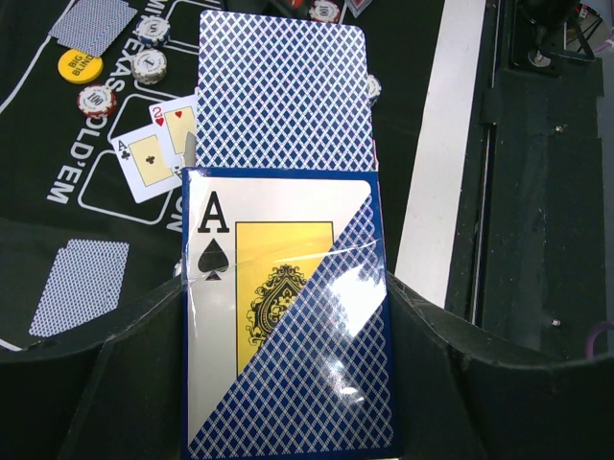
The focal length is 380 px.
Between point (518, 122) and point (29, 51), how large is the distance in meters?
0.608

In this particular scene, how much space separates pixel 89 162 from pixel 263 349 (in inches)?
15.59

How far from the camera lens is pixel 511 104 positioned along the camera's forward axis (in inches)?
18.73

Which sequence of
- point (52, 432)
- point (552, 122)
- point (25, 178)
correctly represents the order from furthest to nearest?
point (552, 122) → point (25, 178) → point (52, 432)

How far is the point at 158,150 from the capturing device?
424mm

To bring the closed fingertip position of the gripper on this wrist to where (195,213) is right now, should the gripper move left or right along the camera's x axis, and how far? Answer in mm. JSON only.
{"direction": "left", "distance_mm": 29}

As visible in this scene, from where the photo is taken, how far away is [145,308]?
3.87 inches

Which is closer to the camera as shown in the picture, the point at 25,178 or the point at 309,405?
the point at 309,405

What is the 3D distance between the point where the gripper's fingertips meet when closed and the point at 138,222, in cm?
30.2

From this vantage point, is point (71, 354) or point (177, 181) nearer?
point (71, 354)

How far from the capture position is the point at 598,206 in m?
0.437

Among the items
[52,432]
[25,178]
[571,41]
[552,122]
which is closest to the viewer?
[52,432]

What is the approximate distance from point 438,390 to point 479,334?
24 mm

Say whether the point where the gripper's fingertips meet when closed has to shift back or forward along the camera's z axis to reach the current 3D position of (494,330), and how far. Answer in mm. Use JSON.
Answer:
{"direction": "forward", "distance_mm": 239}

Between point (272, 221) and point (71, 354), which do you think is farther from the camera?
point (272, 221)

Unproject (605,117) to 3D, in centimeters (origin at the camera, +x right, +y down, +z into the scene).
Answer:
(38.5, -15.0, 47.8)

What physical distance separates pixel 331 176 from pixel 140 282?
1.031 ft

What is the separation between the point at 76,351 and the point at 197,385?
0.046 meters

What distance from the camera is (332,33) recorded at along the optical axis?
140mm

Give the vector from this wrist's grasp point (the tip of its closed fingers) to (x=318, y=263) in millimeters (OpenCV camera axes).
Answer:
(9, -8, -31)

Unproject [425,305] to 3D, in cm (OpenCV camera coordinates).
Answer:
(3.3, 2.0, 10.4)

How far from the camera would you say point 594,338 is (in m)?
0.389

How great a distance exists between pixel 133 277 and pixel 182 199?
301 mm

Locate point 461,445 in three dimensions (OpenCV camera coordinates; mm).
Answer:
(27, 36, 63)

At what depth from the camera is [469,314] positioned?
0.397m

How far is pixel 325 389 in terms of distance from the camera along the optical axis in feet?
0.357

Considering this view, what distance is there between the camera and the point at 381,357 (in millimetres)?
113
